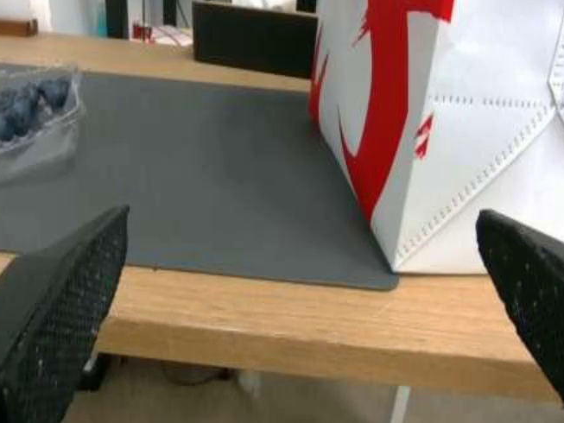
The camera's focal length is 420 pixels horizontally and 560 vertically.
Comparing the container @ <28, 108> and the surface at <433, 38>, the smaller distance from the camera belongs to the surface at <433, 38>.
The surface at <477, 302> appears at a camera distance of 29 cm.
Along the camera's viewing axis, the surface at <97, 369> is 116 cm out.
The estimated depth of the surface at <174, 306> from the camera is 26 cm.
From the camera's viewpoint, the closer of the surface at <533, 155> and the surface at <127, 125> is the surface at <533, 155>.
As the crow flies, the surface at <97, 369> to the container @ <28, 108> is 89 cm.
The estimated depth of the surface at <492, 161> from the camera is 28 cm.
